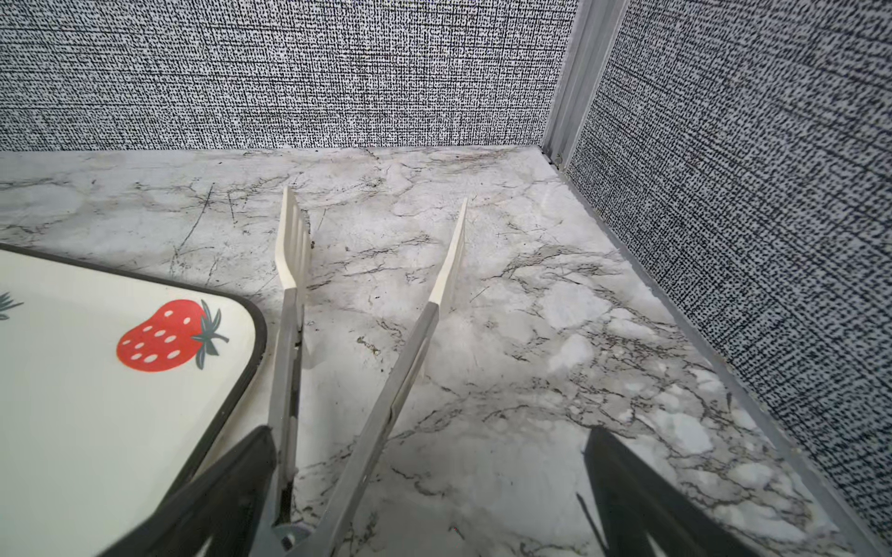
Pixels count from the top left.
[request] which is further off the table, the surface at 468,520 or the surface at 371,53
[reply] The surface at 371,53
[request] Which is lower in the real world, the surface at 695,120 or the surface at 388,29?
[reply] The surface at 695,120
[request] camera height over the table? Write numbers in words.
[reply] One hundred eighty-three millimetres
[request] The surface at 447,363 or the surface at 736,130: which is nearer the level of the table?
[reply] The surface at 447,363
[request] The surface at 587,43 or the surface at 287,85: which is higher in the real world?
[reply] The surface at 587,43
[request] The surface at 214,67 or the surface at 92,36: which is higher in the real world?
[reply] The surface at 92,36
